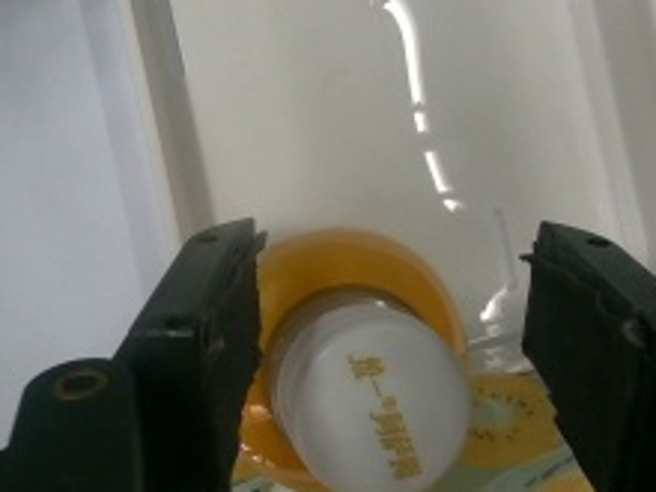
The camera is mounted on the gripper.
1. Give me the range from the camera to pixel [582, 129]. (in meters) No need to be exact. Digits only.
0.28
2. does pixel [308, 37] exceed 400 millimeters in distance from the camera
no
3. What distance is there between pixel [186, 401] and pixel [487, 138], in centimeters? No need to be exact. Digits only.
23
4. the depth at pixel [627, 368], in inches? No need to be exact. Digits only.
3
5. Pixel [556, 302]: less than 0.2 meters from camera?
yes
